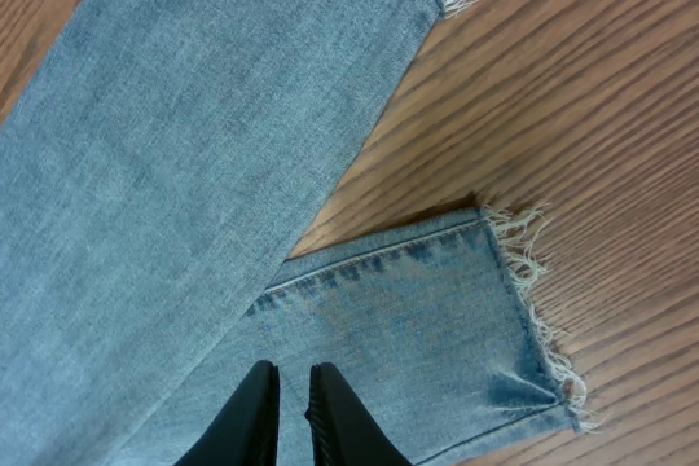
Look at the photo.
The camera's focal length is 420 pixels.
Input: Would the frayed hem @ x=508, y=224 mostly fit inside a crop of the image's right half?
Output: Yes.
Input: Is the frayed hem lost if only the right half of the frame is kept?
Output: No.
